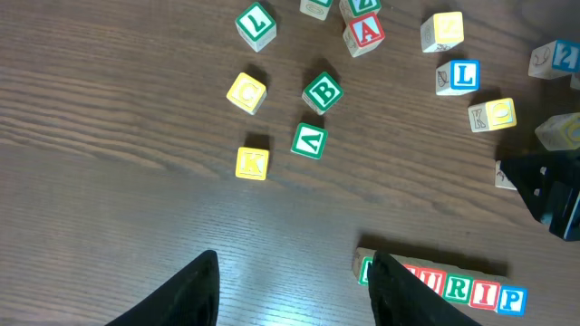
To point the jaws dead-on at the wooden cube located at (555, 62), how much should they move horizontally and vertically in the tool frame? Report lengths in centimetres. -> right 27.3 cm and up 3.2 cm
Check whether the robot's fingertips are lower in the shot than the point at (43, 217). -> yep
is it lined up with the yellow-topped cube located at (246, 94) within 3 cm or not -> nope
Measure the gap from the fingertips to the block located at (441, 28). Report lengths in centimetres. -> ~30.4 cm
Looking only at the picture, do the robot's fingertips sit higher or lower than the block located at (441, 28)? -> lower
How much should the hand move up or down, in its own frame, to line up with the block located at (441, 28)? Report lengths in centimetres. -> up 6.5 cm
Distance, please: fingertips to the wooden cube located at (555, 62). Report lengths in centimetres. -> ~37.0 cm
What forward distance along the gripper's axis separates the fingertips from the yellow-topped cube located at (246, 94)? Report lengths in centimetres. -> ~22.1 cm
